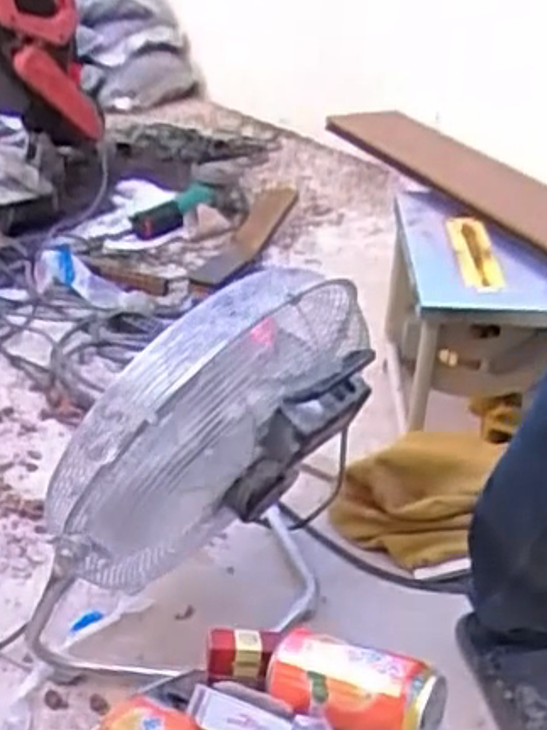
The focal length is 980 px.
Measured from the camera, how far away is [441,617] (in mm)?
1120

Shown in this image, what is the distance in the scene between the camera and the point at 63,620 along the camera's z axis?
105.1cm

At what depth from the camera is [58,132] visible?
2.012 m

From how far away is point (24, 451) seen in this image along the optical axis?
4.334 feet

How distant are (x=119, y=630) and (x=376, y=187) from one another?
1349mm

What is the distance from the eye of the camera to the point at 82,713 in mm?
944

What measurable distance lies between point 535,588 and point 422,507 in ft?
0.909

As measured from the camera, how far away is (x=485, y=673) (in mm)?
960

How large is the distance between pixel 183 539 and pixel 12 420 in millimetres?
525

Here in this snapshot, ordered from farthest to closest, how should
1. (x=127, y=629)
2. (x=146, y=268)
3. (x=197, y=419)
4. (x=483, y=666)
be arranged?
1. (x=146, y=268)
2. (x=127, y=629)
3. (x=483, y=666)
4. (x=197, y=419)

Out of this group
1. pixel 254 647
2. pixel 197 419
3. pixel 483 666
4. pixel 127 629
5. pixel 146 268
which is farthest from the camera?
pixel 146 268

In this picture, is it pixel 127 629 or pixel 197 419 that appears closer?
pixel 197 419

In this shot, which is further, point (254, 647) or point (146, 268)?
point (146, 268)

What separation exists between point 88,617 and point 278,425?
36.3 cm

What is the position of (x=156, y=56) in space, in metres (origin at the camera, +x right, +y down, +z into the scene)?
(-0.313, -0.798, 2.720)

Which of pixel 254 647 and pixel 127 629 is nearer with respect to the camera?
pixel 254 647

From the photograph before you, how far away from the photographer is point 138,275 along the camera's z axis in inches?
69.41

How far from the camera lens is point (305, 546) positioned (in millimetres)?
1207

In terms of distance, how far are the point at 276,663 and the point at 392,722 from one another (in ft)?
0.306

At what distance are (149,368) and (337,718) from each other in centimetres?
38.3

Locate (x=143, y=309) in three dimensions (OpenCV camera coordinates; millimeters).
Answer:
(-222, -92, 1689)

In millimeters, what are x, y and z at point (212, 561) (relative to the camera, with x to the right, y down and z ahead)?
(-72, 236, 1158)

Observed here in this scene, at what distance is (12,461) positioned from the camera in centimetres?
129.6
